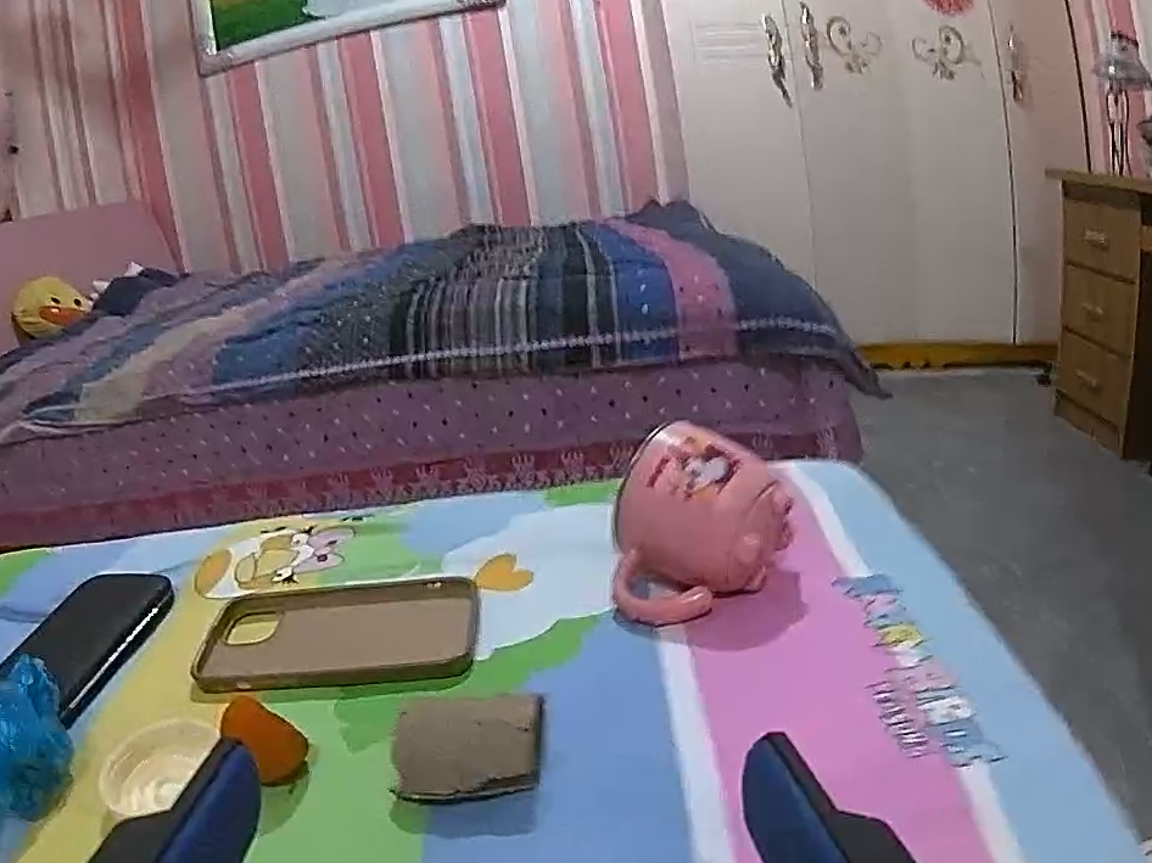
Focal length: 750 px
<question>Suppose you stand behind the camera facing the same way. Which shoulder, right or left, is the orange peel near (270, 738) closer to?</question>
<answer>Left</answer>
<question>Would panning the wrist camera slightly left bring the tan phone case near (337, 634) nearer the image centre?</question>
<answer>Yes</answer>
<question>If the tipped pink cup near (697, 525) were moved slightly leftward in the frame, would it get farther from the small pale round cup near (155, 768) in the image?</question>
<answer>No</answer>
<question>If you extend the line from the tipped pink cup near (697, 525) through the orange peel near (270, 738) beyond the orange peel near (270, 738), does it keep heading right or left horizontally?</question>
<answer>Left</answer>
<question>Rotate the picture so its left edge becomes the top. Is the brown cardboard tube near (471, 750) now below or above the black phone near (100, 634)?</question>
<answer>Below</answer>
